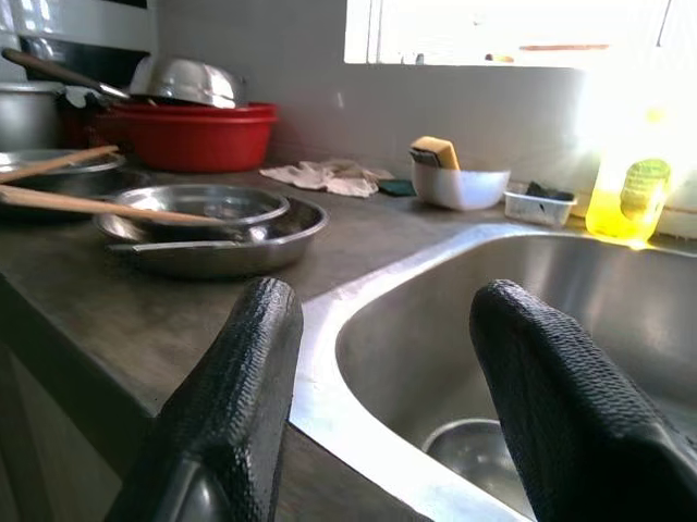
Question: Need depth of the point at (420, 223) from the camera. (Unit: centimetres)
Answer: 53.1 cm

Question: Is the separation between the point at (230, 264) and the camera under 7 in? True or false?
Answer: False

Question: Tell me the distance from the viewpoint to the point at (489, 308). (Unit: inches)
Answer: 3.7 in

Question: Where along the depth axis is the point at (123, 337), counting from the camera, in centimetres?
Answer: 25.2 cm

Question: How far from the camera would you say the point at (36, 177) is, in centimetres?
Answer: 41.1 cm

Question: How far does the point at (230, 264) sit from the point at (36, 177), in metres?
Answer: 0.237 m

